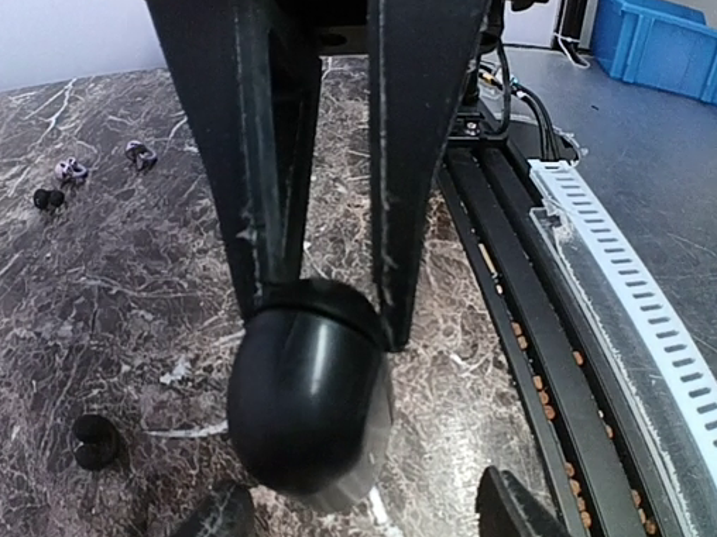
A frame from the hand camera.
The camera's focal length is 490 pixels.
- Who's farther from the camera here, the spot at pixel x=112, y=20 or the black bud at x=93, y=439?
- The spot at pixel x=112, y=20
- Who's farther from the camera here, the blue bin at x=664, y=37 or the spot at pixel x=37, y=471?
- The blue bin at x=664, y=37
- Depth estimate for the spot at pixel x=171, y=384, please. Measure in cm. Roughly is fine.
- 23 centimeters
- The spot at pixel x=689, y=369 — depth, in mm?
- 234 millimeters
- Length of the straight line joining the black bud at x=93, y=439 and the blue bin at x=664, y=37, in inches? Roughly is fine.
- 29 inches
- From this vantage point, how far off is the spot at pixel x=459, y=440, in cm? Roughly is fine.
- 21 centimeters
